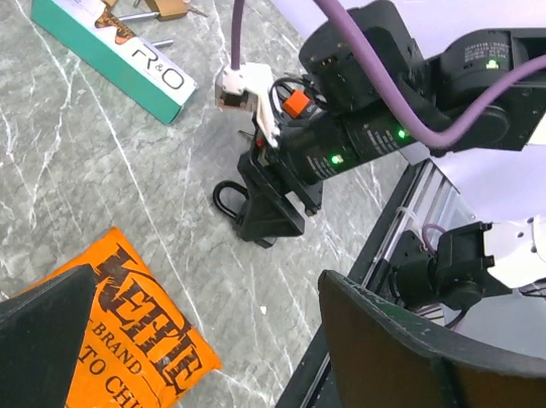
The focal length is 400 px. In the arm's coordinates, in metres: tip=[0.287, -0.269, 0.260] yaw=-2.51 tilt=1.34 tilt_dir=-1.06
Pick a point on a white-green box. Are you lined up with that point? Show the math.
White-green box: at (67, 11)
Going straight down, the gripper lands at: (92, 345)
Offset right in the image ~ -0.080 m
Offset up in the image ~ 0.324 m
Image right, in the arm's axes = (cos(yaw), sin(yaw)) = (cos(-2.51), sin(-2.51)) = (-0.807, -0.590)
Image up, in the arm's axes = (-sin(yaw), cos(yaw)) = (0.590, -0.807)
Move = offset right * image right + offset up * image up = -0.080 * (-0.807, -0.590) + 0.324 * (0.590, -0.807) = (0.256, -0.214) m
Goal = tip + move = (0.287, -0.269) + (0.256, -0.214) = (0.543, -0.483) m
Distance to move = sqrt(0.256**2 + (-0.214)**2) = 0.334 m
Lined up (within 0.02 m)? 0.334 >= 0.02, so no
